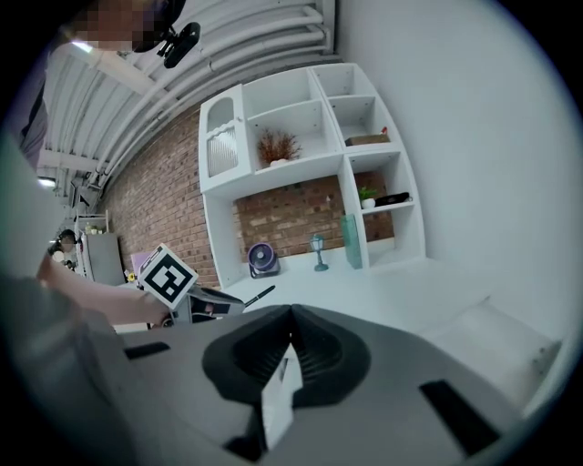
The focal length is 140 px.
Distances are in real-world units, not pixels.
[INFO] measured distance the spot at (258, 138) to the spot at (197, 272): 111.3 cm.
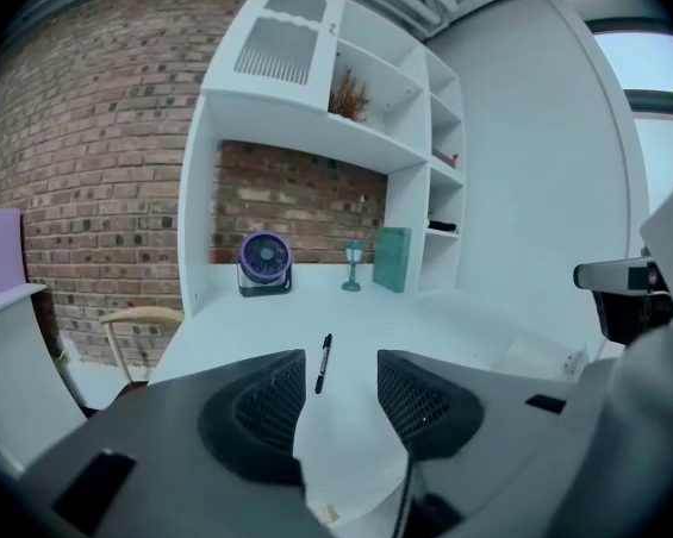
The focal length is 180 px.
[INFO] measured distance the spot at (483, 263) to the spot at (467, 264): 7.1 cm.
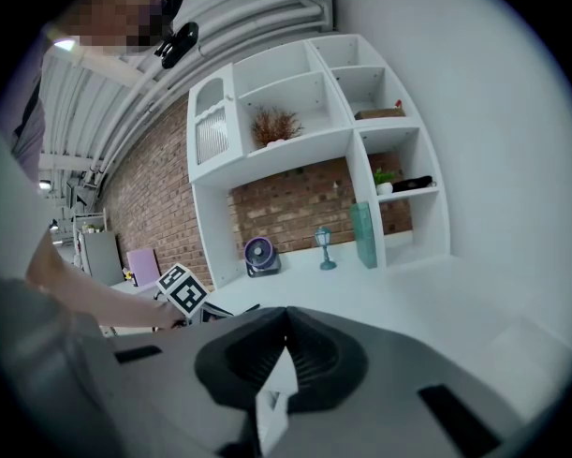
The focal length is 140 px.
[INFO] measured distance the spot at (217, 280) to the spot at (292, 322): 62.9 cm.
